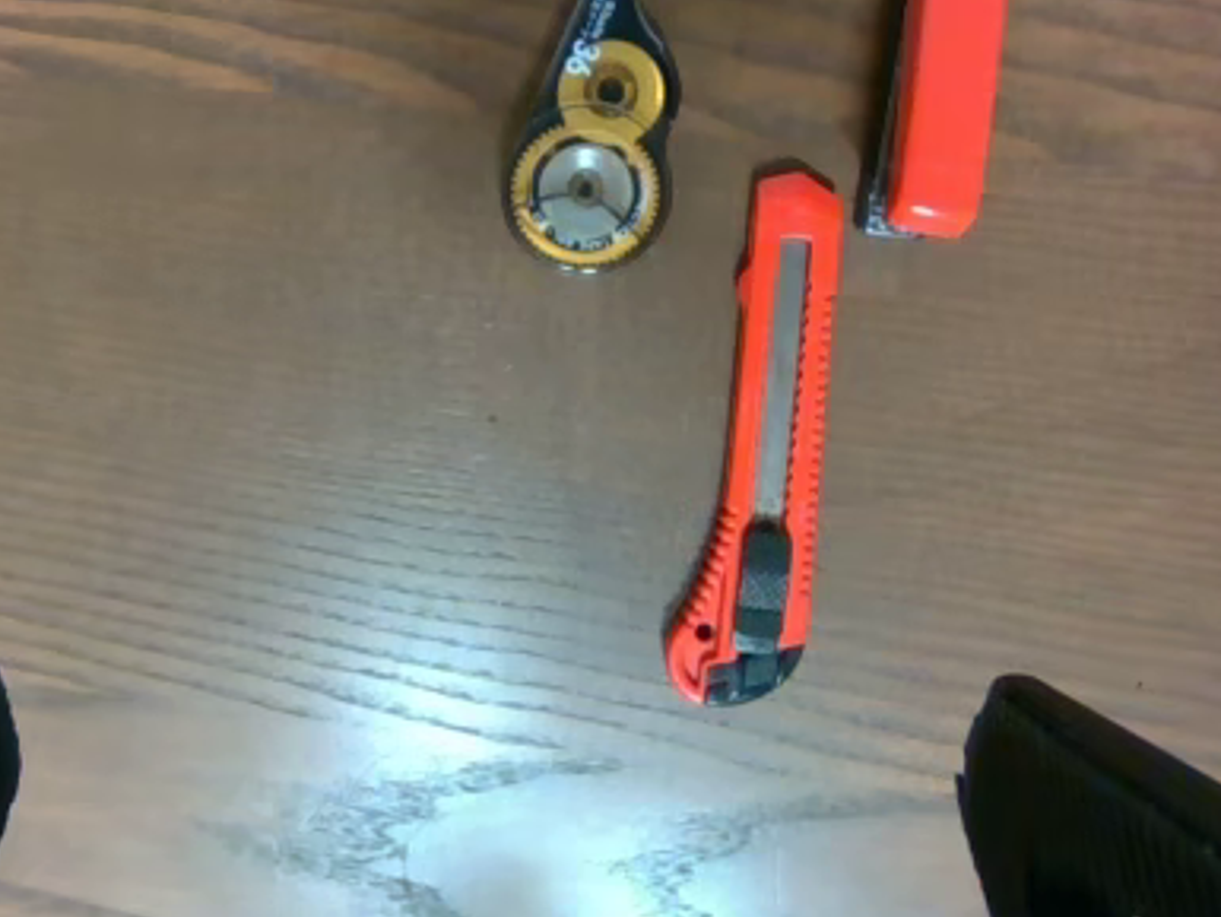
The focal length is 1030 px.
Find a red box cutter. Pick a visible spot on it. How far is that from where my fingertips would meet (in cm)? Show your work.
Where the fingertips would meet: at (474, 725), depth ≈ 9.5 cm
Red box cutter: at (746, 610), depth ≈ 28.2 cm
Ahead = object depth − fingertip depth = 28.2 − 9.5 = 18.7 cm
Right of the fingertips ≈ 7.3 cm
Down from the fingertips ≈ 3.5 cm
Straight-line distance = √(ahead² + right² + down²) = √(18.7² + 7.3² + 3.5²) = 20.4 cm
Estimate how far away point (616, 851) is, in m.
0.30
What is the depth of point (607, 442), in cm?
29.6
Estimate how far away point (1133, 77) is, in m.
0.29
